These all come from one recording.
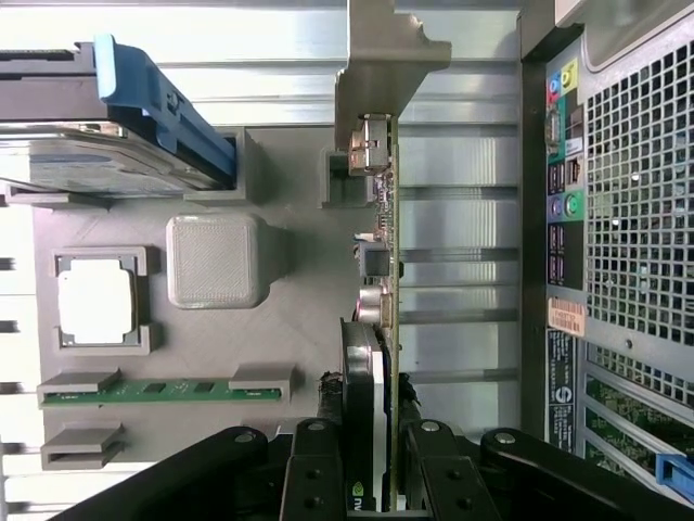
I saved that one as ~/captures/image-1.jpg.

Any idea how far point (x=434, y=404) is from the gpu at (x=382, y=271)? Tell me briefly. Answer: Somewhere around 17.5 centimeters.
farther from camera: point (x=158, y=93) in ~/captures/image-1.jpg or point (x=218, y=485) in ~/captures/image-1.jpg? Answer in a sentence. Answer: Point (x=158, y=93) in ~/captures/image-1.jpg is more distant.
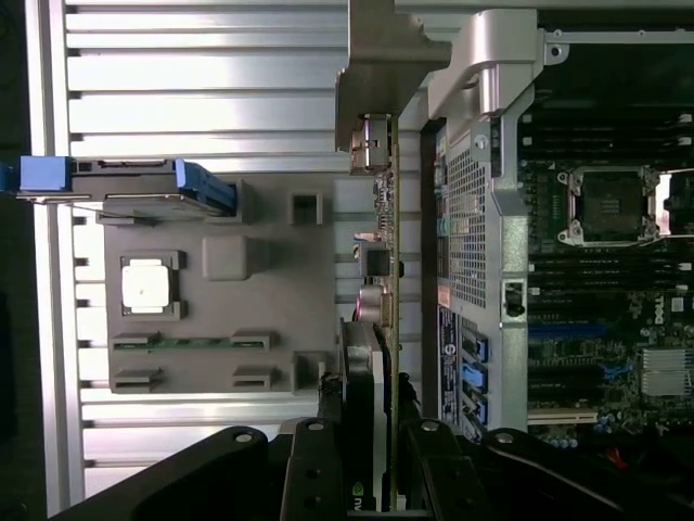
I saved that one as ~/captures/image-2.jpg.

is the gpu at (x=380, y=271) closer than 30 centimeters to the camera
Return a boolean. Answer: True
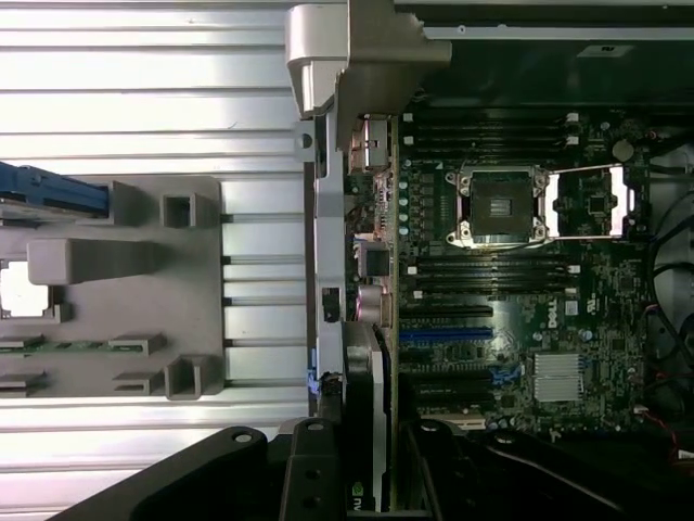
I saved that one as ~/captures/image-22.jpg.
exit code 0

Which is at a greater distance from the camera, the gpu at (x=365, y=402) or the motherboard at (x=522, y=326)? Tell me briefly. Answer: Looks like the motherboard.
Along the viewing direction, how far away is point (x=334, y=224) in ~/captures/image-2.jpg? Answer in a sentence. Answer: The camera is 41.4 centimeters from point (x=334, y=224) in ~/captures/image-2.jpg.
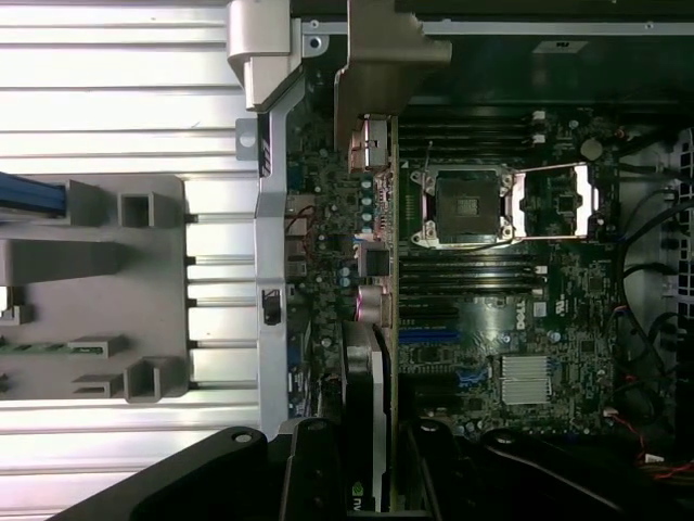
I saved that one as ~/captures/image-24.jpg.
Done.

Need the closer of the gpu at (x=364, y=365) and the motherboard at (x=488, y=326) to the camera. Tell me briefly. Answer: Should be the gpu.
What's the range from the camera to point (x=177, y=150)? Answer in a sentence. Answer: It's 39.7 centimeters away.
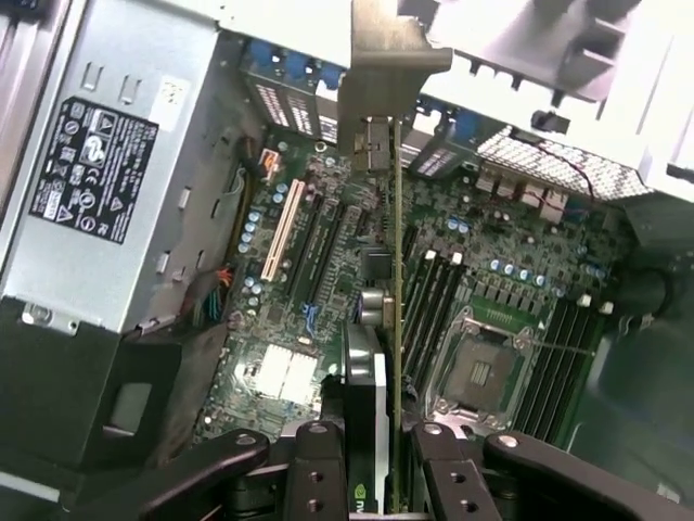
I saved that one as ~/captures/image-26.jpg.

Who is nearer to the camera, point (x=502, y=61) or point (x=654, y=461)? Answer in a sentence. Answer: Point (x=654, y=461) sits closer.
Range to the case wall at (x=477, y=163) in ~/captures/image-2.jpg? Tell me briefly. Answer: Maybe 28.9 centimeters.
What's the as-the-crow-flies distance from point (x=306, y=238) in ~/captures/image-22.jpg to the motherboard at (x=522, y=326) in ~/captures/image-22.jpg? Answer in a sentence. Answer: That's roughly 21.7 centimeters.
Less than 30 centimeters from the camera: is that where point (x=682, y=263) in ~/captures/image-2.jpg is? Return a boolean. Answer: False
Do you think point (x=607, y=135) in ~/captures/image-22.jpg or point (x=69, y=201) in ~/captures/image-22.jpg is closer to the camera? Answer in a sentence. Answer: Point (x=69, y=201) in ~/captures/image-22.jpg is nearer.
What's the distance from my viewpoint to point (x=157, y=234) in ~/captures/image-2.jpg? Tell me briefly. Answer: Close to 40.5 centimeters.
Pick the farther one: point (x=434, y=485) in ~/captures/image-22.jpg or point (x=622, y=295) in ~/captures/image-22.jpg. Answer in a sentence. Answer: Point (x=622, y=295) in ~/captures/image-22.jpg sits farther back.
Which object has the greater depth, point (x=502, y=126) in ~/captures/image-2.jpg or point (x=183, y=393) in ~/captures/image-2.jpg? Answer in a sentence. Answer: Point (x=183, y=393) in ~/captures/image-2.jpg sits farther back.
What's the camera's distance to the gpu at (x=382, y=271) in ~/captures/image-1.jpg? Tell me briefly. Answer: Estimated at 13.6 centimeters.
